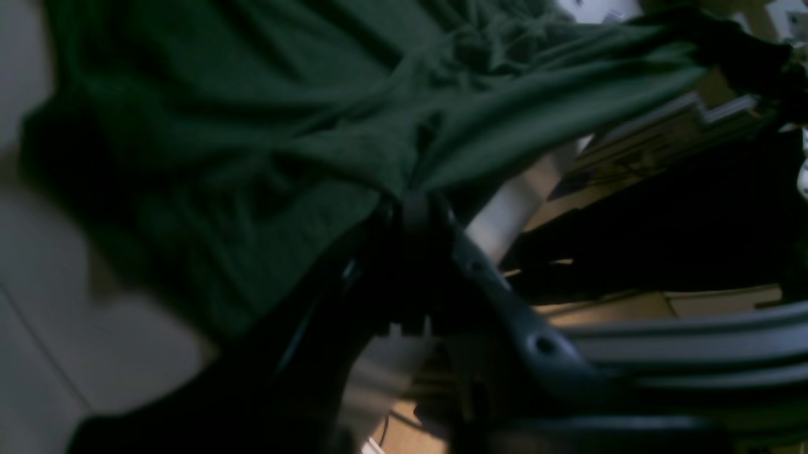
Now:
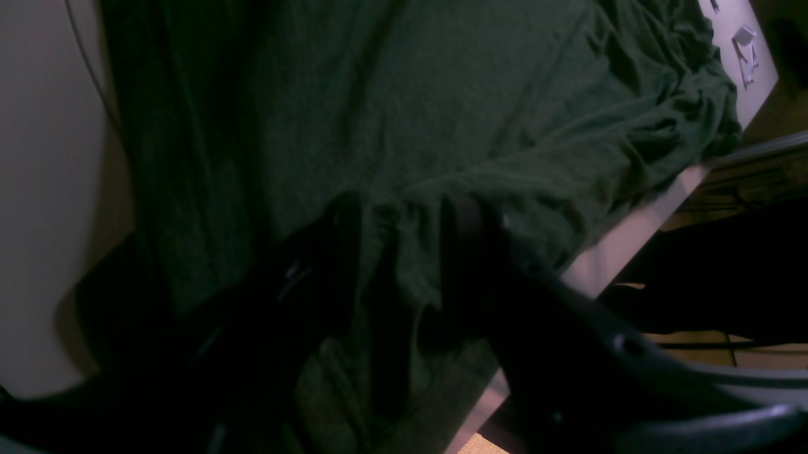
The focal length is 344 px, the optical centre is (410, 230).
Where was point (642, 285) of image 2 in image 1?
[571, 260]
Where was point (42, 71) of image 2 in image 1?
out of view
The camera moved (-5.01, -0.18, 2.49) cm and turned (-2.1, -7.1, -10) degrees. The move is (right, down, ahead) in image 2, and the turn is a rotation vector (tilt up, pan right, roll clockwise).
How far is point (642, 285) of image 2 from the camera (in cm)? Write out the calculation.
Match in image 1: (571, 260)
Lens distortion: small
With the camera's turn undone = (571, 260) rotated by (2.1, 7.1, 10) degrees = (618, 282)
Parallax in x = 618 - 642 = -24 px
Pixels from centre = 618 - 410 = 208 px
Depth = (focal length * move right - pixels from centre * move ahead) / parallax = (344 * (-5.01) - 208 * 2.49) / (-24) = (-1723.44 - 517.92) / (-24) = -2241.36 / (-24) = 93.4 cm
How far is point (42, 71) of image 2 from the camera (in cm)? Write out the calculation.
Match in image 1: out of view, so can't triangulate
Depth by eye ~ 10.8 cm
